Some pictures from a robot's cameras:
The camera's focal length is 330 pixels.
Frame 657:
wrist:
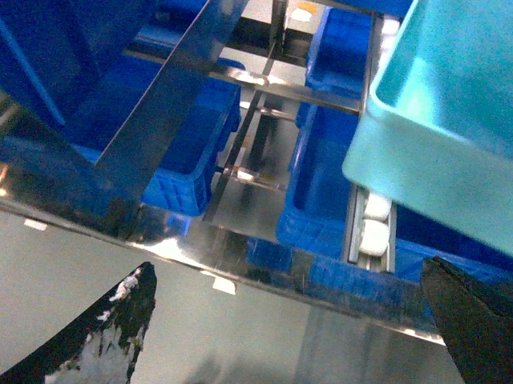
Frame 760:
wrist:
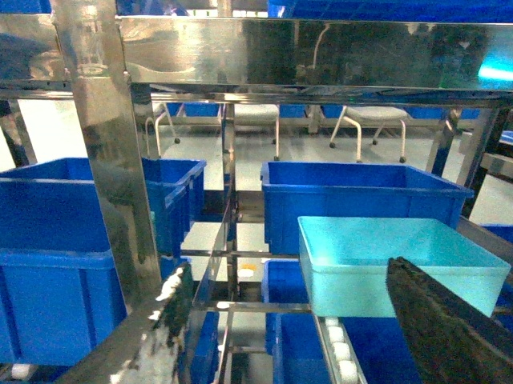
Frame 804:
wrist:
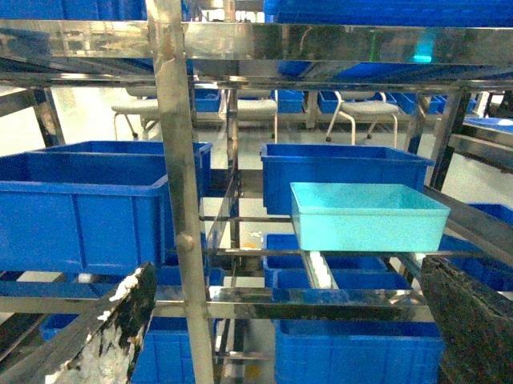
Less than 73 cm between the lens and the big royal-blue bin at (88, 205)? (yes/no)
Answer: yes
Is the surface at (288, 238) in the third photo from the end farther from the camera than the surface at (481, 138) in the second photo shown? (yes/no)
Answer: no
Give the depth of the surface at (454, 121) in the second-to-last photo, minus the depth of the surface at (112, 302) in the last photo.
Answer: 87.4 cm
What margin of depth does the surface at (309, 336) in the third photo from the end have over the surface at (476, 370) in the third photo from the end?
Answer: 81.3 cm
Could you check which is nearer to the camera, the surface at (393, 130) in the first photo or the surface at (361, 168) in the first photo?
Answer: the surface at (393, 130) in the first photo
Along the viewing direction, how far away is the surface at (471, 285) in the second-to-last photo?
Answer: 51.3 cm
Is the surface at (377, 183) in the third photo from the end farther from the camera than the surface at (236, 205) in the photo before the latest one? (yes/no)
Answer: no
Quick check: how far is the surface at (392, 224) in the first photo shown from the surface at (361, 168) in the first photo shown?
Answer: 7.6 cm
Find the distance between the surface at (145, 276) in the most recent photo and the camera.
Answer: 8.9 cm
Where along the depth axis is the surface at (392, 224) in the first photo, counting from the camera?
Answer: 30.6 cm
